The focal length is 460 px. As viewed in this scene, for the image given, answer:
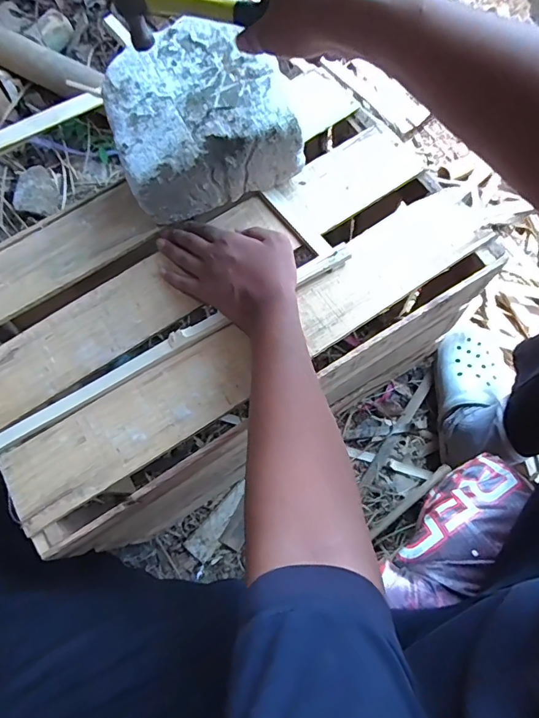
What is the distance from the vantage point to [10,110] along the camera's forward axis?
95.8 cm

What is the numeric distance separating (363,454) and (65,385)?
20.28 inches

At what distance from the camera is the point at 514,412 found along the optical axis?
0.636 m

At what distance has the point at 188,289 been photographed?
516 mm

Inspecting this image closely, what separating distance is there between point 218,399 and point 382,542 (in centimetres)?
45.8

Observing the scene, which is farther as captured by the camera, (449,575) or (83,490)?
(449,575)

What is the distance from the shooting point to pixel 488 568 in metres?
0.529

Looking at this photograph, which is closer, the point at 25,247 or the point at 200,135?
the point at 200,135

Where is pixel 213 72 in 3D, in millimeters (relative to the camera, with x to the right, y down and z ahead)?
(-60, -307, 497)

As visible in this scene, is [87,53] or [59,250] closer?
[59,250]

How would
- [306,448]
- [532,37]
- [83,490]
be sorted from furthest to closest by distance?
1. [83,490]
2. [306,448]
3. [532,37]

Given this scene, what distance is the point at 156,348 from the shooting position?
0.515 metres

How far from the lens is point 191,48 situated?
512 millimetres

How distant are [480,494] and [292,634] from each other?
41.7 cm

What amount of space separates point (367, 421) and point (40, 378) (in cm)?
54.3

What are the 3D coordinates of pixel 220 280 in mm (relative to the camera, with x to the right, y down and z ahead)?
(-52, -83, 491)

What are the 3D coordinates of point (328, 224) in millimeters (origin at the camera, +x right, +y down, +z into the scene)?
(70, -160, 549)

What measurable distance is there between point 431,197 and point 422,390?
0.387 m

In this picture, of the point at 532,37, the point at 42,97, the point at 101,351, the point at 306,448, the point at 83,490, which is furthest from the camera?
the point at 42,97

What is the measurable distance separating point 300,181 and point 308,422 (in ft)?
1.083

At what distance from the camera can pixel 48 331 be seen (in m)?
0.529

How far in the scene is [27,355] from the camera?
52.3 centimetres

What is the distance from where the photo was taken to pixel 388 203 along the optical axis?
2.086 ft
